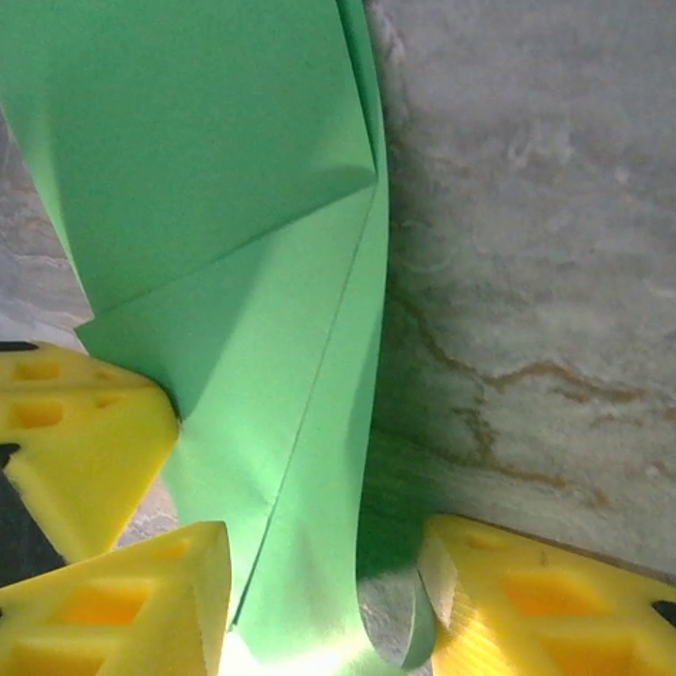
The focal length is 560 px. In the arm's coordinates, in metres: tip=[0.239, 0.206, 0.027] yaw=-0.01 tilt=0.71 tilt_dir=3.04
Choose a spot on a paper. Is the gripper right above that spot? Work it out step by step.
Paper: pixel (197, 132)
Spot straight below the gripper: (365, 510)
Offset right in the image ≈ -0.037 m
Offset up in the image ≈ 0.064 m
Image right, in the arm's axes = (cos(yaw), sin(yaw)) = (cos(-0.01), sin(-0.01)) = (1.000, -0.010)
Image up, in the arm's axes = (-sin(yaw), cos(yaw)) = (0.010, 1.000)
Move = offset right * image right + offset up * image up = -0.037 * (1.000, -0.010) + 0.064 * (0.010, 1.000) = (-0.036, 0.064) m
Target = tip + move = (0.239, 0.206) + (-0.036, 0.064) = (0.203, 0.270) m
Length of the move = sqrt((-0.036)^2 + 0.064^2) = 0.073 m
Lined up (within 0.02 m)? 0.073 >= 0.02, so no
